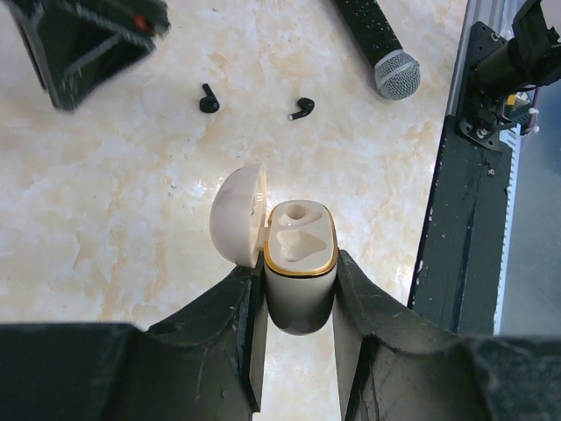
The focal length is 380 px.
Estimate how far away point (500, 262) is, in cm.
46.5
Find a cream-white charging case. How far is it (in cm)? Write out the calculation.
Location: (296, 239)
Endpoints: (229, 175), (332, 305)
Apparent span = sqrt((332 - 229)**2 + (305 - 175)**2) = 166 px
True span ~ 5.1 cm
Distance = focal length * true span / apparent span = 380 * 5.1 / 166 = 11.7 cm
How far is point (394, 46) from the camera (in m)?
0.420
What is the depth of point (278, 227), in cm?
12.4
